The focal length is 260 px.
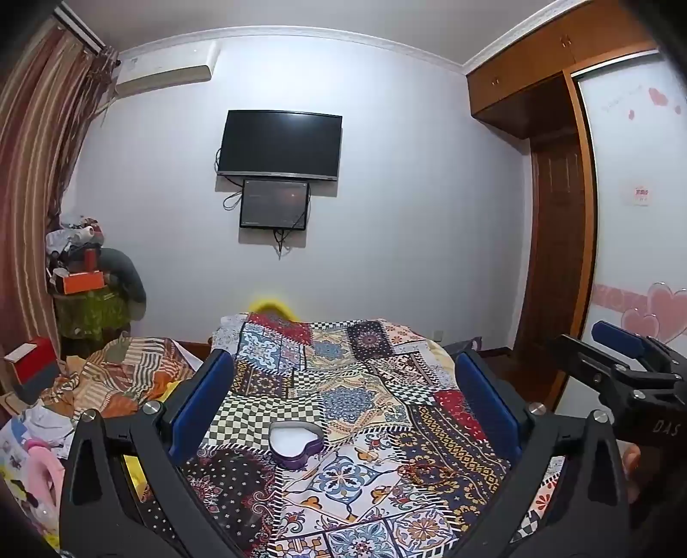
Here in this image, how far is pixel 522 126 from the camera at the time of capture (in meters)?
1.59

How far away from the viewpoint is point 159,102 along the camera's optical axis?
1.21 meters

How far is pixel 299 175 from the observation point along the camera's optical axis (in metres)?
1.46

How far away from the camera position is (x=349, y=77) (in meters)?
1.46

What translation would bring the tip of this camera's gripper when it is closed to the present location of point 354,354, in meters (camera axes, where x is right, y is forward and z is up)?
(0.039, 0.781, -0.241)

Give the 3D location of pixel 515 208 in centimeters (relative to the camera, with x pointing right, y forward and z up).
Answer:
(150.0, 190.2, 60.0)

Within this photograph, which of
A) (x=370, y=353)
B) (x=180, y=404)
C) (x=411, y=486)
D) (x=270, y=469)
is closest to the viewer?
(x=180, y=404)

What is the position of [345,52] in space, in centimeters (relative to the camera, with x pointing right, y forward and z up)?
(1.0, 141.4, 165.1)

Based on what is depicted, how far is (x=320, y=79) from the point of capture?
4.691ft

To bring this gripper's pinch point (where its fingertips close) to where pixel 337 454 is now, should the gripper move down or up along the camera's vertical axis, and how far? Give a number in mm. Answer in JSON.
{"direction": "down", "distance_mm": 257}

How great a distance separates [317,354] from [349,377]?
248mm

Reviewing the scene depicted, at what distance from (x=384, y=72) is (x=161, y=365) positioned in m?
2.24

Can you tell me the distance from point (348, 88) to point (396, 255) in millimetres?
1222

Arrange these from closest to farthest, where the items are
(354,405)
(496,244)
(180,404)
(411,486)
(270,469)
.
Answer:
(180,404) < (411,486) < (270,469) < (354,405) < (496,244)

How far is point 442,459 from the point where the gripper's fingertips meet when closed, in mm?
360

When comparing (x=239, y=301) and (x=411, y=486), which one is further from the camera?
(x=239, y=301)

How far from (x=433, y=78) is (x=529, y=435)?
2326 millimetres

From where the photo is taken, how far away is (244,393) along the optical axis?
56.6cm

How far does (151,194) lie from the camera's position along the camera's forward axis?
1331mm

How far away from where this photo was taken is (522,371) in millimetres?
1756

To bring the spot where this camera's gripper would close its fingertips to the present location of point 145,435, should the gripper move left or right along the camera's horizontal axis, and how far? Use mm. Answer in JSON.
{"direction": "left", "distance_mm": 60}

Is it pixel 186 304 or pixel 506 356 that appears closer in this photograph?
pixel 186 304

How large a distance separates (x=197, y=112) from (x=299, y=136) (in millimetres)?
762

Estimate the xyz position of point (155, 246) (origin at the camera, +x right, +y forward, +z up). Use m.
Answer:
(-1.232, 1.392, 0.197)

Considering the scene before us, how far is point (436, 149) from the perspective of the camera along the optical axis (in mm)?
1676

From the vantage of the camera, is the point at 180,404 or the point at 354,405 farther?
the point at 354,405

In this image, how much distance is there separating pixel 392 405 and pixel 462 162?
6.135 ft
